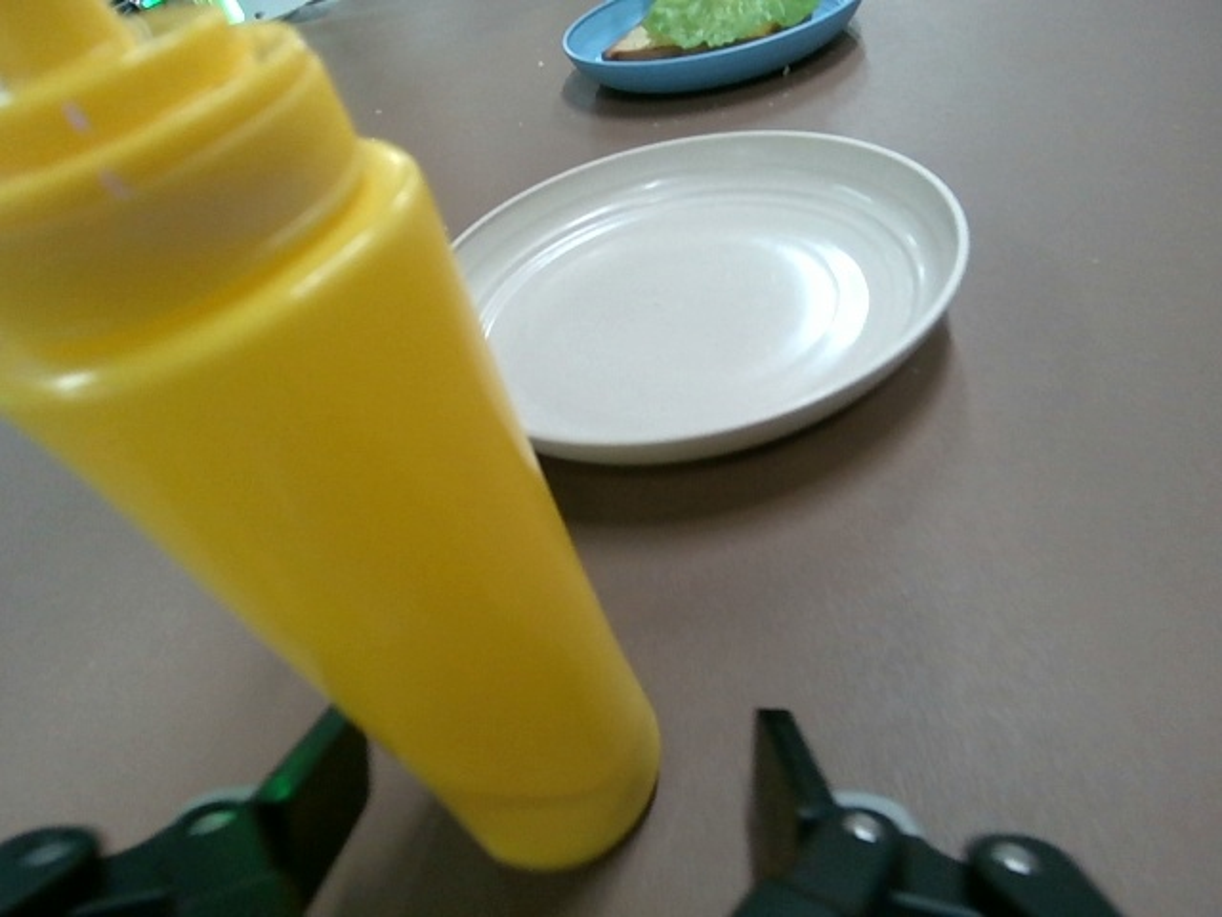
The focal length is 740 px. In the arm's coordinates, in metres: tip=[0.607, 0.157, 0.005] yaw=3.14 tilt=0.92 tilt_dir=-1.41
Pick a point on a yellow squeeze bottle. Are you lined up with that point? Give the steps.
Yellow squeeze bottle: pixel (243, 342)
Spot straight below the gripper: (567, 730)
Gap right in the picture ~ 0.008 m (as if seen from straight overhead; perspective puts the point's pixel left of the landing spot)
Gap up in the picture ~ -0.025 m (as if seen from straight overhead; perspective puts the point's pixel above the landing spot)
Picture right, in the arm's axes = (cos(yaw), sin(yaw)) = (cos(3.14), sin(3.14)) = (-1.000, 0.002)
Picture up, in the arm's axes = (-sin(yaw), cos(yaw)) = (-0.002, -1.000)
Move = gap right * picture right + gap up * picture up = 0.008 * (-1.000, 0.002) + (-0.025) * (-0.002, -1.000) = (-0.008, 0.025) m
Goal = tip + move = (0.607, 0.157) + (-0.008, 0.025) = (0.599, 0.182) m
Distance to move = sqrt((-0.008)**2 + 0.025**2) = 0.026 m
Lined up (within 0.02 m)? 0.026 >= 0.02, so no
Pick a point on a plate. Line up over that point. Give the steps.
Plate: pixel (690, 297)
Spot straight below the gripper: (567, 730)
Gap right in the picture ~ 0.042 m
Gap up in the picture ~ 0.168 m
Picture right, in the arm's axes = (cos(yaw), sin(yaw)) = (cos(3.14), sin(3.14)) = (-1.000, 0.002)
Picture up, in the arm's axes = (-sin(yaw), cos(yaw)) = (-0.002, -1.000)
Move = gap right * picture right + gap up * picture up = 0.042 * (-1.000, 0.002) + 0.168 * (-0.002, -1.000) = (-0.042, -0.168) m
Goal = tip + move = (0.607, 0.157) + (-0.042, -0.168) = (0.565, -0.011) m
Distance to move = sqrt((-0.042)**2 + (-0.168)**2) = 0.173 m
Lined up to begin with (within 0.02 m)? 0.173 >= 0.02, so no
